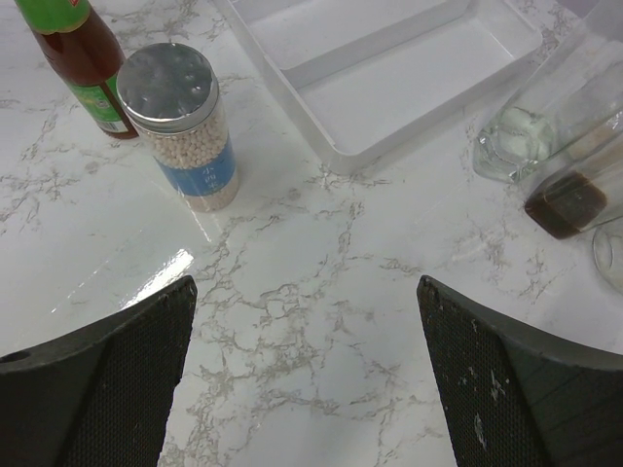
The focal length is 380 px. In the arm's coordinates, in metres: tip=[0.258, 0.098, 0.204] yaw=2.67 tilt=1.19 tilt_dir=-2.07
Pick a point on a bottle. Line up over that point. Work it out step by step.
Bottle: pixel (79, 44)
Where the gripper would land: (288, 329)
Error right in the picture ≈ -0.153 m
Error up in the picture ≈ 0.183 m
Picture right, in the arm's axes = (cos(yaw), sin(yaw)) = (cos(2.67), sin(2.67)) = (-0.891, 0.454)
Picture up, in the arm's axes = (-sin(yaw), cos(yaw)) = (-0.454, -0.891)
Move = error right × picture right + error up × picture up = -0.153 × (-0.891, 0.454) + 0.183 × (-0.454, -0.891) = (0.053, -0.233) m
New position = tip + move = (0.258, 0.098) + (0.053, -0.233) = (0.311, -0.135) m
Distance to move = √(0.053² + (-0.233)²) = 0.239 m
Lined up to begin with (within 0.02 m)? 0.239 ≥ 0.02, so no
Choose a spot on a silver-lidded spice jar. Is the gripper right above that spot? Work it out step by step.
Silver-lidded spice jar: pixel (167, 85)
Where the gripper would land: (288, 329)
Error right in the picture ≈ -0.077 m
Error up in the picture ≈ 0.126 m
Picture right, in the arm's axes = (cos(yaw), sin(yaw)) = (cos(2.67), sin(2.67)) = (-0.891, 0.454)
Picture up, in the arm's axes = (-sin(yaw), cos(yaw)) = (-0.454, -0.891)
Move = error right × picture right + error up × picture up = -0.077 × (-0.891, 0.454) + 0.126 × (-0.454, -0.891) = (0.011, -0.147) m
New position = tip + move = (0.258, 0.098) + (0.011, -0.147) = (0.269, -0.049) m
Distance to move = √(0.011² + (-0.147)²) = 0.147 m
Lined up (within 0.02 m)? 0.147 ≥ 0.02, so no
